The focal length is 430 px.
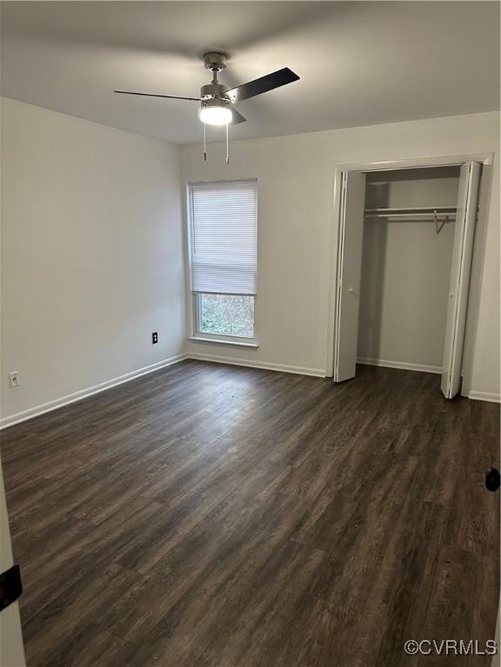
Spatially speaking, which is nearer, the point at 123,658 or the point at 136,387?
the point at 123,658

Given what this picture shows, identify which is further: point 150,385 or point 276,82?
point 150,385

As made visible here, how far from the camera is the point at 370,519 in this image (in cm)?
242

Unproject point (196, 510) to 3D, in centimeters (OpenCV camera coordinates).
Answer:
(-31, 102, 250)

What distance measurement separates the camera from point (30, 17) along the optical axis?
6.93 ft

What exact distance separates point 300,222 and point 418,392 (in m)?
2.17

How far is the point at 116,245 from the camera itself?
4.48 meters

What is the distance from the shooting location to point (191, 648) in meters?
1.65

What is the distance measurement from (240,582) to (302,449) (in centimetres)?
135

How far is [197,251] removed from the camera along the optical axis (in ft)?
17.9

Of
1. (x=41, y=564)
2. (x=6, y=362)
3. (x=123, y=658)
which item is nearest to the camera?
(x=123, y=658)

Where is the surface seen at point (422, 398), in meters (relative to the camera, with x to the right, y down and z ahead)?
(1.68, 0.63, 4.25)

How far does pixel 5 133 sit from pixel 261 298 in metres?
2.92

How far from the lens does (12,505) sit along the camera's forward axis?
99.4 inches

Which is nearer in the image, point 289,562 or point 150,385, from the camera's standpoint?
point 289,562

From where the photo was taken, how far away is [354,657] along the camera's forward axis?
161cm

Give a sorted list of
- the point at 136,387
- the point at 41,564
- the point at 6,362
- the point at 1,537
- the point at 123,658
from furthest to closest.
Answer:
the point at 136,387, the point at 6,362, the point at 41,564, the point at 123,658, the point at 1,537

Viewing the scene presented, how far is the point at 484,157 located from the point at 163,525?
3.91 m

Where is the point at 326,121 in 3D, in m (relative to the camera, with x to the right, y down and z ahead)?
(0.71, -1.97, 4.03)

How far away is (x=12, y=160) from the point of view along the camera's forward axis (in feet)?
11.2

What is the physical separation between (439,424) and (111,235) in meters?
3.56

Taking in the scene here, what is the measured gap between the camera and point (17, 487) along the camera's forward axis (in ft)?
8.90

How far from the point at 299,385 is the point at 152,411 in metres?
1.59
